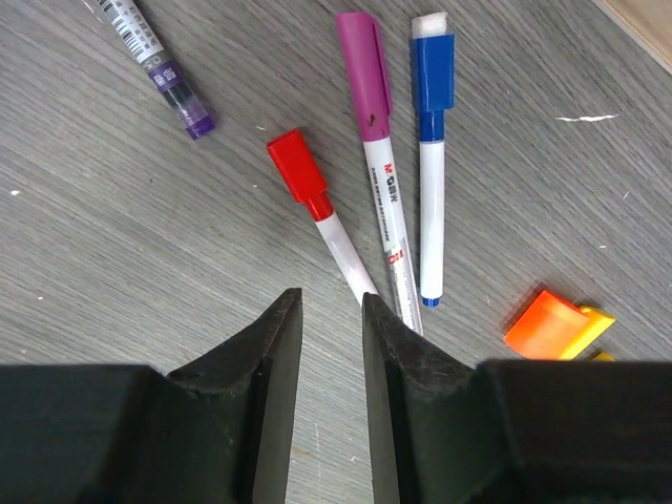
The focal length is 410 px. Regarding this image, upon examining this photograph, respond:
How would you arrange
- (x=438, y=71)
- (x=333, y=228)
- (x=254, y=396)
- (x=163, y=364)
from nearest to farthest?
1. (x=254, y=396)
2. (x=438, y=71)
3. (x=333, y=228)
4. (x=163, y=364)

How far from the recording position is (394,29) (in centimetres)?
14.1

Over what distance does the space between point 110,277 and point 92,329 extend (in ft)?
0.092

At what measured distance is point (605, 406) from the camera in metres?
0.033

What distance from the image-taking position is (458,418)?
0.045 metres

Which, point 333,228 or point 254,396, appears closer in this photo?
point 254,396

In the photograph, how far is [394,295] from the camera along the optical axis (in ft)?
0.605

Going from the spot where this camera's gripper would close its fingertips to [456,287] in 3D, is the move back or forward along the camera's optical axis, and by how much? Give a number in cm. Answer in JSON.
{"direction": "forward", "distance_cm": 3.9}

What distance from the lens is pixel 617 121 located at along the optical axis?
16.3 cm

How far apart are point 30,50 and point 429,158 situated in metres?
0.139

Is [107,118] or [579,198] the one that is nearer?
[107,118]

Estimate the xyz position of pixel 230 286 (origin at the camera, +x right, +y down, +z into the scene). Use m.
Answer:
(-0.045, 0.014, 0.176)

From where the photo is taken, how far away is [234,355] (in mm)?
87

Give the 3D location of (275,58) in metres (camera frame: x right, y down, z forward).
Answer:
(-0.021, -0.067, 0.141)

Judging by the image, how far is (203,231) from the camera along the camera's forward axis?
165 mm

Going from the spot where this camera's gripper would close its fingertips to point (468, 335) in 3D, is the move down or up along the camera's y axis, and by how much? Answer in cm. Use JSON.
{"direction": "down", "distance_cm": 2.3}

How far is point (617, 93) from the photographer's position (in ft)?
0.519

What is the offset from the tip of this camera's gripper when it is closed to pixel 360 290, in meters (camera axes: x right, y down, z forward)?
(0.012, -0.001, 0.025)

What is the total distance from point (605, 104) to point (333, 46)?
10.9 cm

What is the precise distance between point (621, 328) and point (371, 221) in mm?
146

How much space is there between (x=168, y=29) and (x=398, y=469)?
0.473 feet

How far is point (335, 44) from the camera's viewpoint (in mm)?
141

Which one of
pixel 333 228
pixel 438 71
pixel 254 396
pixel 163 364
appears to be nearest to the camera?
pixel 254 396

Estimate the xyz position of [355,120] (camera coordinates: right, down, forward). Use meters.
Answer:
(0.007, -0.050, 0.153)

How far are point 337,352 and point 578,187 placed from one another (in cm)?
12.9

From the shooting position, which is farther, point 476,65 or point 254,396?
point 476,65

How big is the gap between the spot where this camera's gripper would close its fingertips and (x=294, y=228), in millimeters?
36
